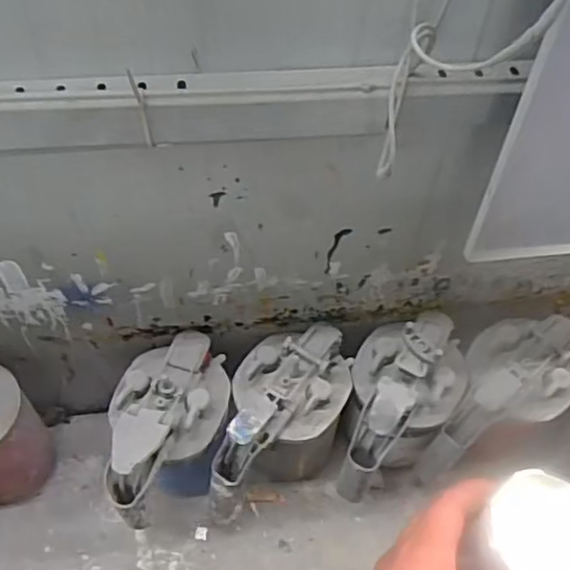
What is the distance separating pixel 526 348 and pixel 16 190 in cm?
49.2

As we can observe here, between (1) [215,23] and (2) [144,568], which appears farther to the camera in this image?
(2) [144,568]

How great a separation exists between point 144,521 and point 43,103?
0.397 meters

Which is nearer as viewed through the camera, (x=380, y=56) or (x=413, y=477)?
(x=380, y=56)

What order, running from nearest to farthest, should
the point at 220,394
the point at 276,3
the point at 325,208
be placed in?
the point at 276,3
the point at 325,208
the point at 220,394

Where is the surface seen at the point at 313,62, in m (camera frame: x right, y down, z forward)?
(0.018, -0.145, 0.418)

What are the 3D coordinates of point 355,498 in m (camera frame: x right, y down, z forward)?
(0.071, 0.215, 0.638)

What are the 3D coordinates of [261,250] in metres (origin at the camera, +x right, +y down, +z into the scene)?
(-0.021, -0.031, 0.568)

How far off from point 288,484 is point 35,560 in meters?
0.276

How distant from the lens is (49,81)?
0.405 metres

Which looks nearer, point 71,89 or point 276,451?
point 71,89

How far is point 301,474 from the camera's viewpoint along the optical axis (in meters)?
0.702

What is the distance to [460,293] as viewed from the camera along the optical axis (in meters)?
0.665

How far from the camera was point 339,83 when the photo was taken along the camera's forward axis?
0.416m

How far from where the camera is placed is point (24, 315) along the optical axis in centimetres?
59.6

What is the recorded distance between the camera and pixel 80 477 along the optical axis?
0.699m

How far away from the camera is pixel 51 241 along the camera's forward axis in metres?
0.519

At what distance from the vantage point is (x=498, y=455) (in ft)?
2.408

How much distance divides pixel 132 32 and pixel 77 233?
180 millimetres

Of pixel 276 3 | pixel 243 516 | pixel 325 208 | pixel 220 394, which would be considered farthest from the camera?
pixel 243 516

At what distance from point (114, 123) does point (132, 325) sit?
278 mm

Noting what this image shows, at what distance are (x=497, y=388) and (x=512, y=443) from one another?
16.8 centimetres

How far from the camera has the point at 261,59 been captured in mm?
413
